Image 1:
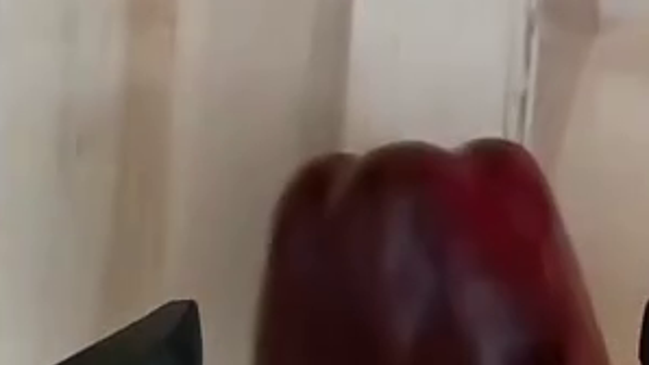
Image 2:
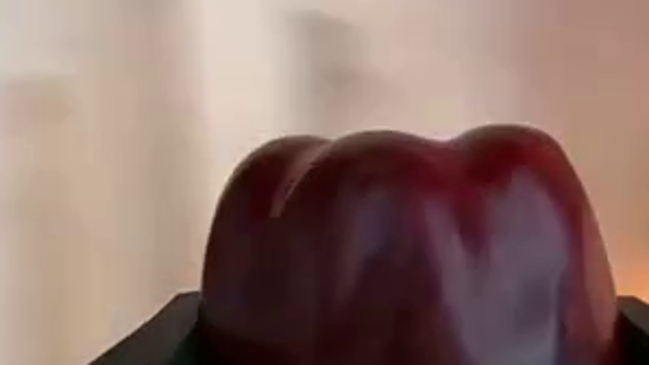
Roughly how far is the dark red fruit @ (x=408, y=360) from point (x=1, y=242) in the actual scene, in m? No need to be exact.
0.22 meters.
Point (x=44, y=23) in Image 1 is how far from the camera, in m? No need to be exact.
0.18 meters.
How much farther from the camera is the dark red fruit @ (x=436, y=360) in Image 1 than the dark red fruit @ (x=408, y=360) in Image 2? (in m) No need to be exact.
0.04 meters.
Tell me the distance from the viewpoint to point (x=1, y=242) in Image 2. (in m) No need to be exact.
0.25 meters.
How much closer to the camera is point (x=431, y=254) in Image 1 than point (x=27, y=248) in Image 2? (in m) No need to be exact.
0.14 meters.
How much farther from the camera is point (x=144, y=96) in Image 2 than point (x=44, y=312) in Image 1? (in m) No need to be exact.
0.07 meters.
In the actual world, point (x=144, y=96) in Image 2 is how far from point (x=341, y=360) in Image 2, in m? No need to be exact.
0.20 meters.
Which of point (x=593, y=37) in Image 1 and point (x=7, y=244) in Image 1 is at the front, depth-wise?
Point (x=593, y=37) in Image 1.
